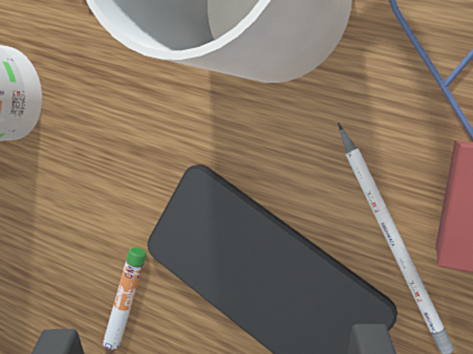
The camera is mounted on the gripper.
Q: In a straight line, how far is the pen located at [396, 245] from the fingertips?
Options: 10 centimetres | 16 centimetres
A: 16 centimetres
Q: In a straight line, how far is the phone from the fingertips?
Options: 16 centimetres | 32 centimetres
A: 16 centimetres
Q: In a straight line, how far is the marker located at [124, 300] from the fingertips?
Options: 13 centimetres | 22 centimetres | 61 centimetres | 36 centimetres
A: 22 centimetres
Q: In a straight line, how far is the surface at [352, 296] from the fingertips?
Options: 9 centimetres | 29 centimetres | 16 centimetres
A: 16 centimetres
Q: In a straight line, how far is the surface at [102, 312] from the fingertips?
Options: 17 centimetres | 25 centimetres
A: 25 centimetres
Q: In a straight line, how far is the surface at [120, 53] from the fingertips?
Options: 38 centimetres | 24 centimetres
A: 24 centimetres
